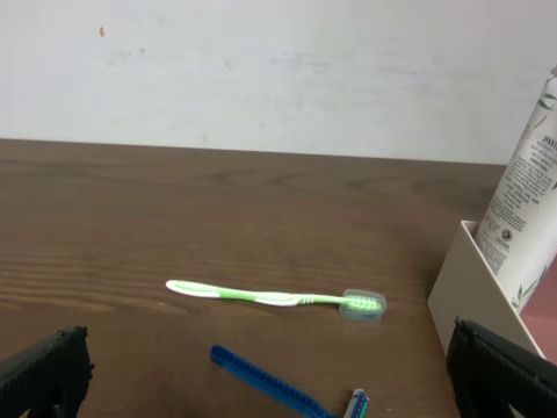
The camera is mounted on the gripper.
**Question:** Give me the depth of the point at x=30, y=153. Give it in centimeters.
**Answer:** ~54.4 cm.

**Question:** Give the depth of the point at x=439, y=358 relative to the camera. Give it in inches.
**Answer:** ~3.5 in.

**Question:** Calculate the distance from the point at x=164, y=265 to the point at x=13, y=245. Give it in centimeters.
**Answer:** ~15.9 cm.

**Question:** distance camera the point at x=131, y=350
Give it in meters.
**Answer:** ~0.281 m.

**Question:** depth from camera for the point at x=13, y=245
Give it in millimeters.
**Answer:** ~369 mm.

